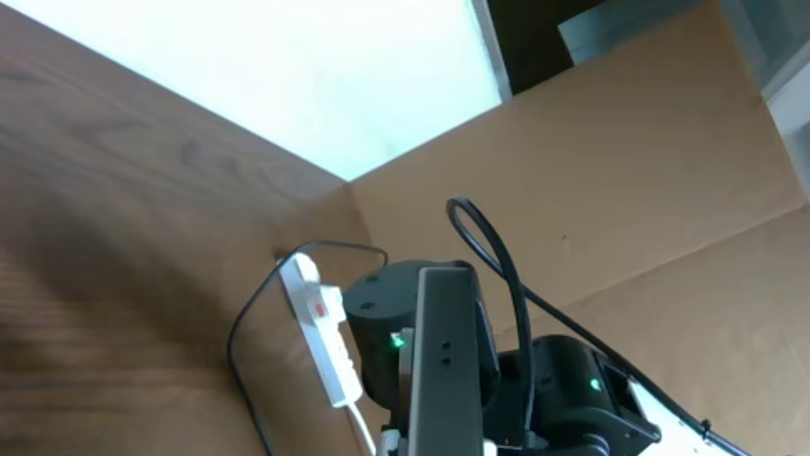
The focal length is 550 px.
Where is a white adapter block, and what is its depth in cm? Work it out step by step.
Position in the image: (313, 298)
Edges: (297, 253), (356, 400)
Size in the image = √((356 − 297)² + (400 − 253)²) = 158 px
True size ≈ 20.9 cm
Depth = focal length × true size / size in the image = 550 × 20.9 / 158 = 72.8 cm
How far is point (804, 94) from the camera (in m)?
2.13
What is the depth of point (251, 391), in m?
0.55
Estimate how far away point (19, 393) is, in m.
0.33
